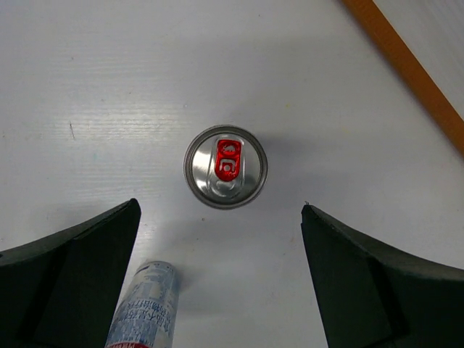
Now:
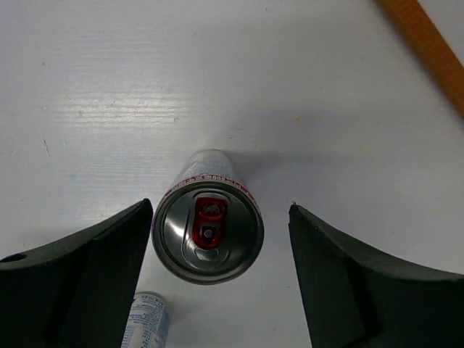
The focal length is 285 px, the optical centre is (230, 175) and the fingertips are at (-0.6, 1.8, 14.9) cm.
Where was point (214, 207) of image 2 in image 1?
[231, 148]
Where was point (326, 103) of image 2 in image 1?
[312, 94]
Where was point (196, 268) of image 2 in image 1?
[217, 196]
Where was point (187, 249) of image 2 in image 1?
[210, 181]
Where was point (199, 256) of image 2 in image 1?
[218, 187]
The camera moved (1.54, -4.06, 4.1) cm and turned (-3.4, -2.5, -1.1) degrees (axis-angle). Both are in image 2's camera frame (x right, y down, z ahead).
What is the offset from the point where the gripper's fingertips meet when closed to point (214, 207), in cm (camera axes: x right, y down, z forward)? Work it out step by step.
In image 1: (231, 148)
Lens distortion: small
Without the rotation = (231, 148) rotated by (3.4, 2.5, 1.1) degrees = (244, 131)
Parallax in y = 131 - 207 = -76 px
Pixels from centre = 131 - 175 = -44 px
Depth = (focal length * move down - pixels from centre * move ahead) / parallax = (285 * (-4.06) - (-44) * 4.1) / (-76) = (-1157.1 - (-180.4)) / (-76) = -976.7 / (-76) = 12.9 cm
Right of the camera = (x - centre x) * depth / focal length = (214 - 230) * 12.9 / 285 = -0.7 cm
Down from the camera = (y - centre y) * depth / focal length = (207 - 175) * 12.9 / 285 = 1.4 cm
From the fingertips = (right, down, depth) - fingertips = (-0.7, 1.4, 12.9) - (-0.6, 1.8, 14.9) = (-0.1, -0.4, -2.0) cm
Between the fingers? maybe
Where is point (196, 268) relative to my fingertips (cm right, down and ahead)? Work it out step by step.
In image 1: (217, 196)
Lens distortion: small
Without the rotation = (217, 196) rotated by (3.4, 2.5, 1.1) degrees = (229, 179)
Parallax in y = 179 - 268 = -89 px
Pixels from centre = 179 - 175 = 4 px
Depth = (focal length * move down - pixels from centre * move ahead) / parallax = (285 * (-4.06) - 4 * 4.1) / (-89) = (-1157.1 - 16.4) / (-89) = -1173.5 / (-89) = 13.2 cm
Right of the camera = (x - centre x) * depth / focal length = (196 - 230) * 13.2 / 285 = -1.6 cm
Down from the camera = (y - centre y) * depth / focal length = (268 - 175) * 13.2 / 285 = 4.3 cm
From the fingertips = (right, down, depth) - fingertips = (-1.6, 4.3, 13.2) - (-0.6, 1.8, 14.9) = (-1.0, 2.5, -1.7) cm
Between the fingers? maybe
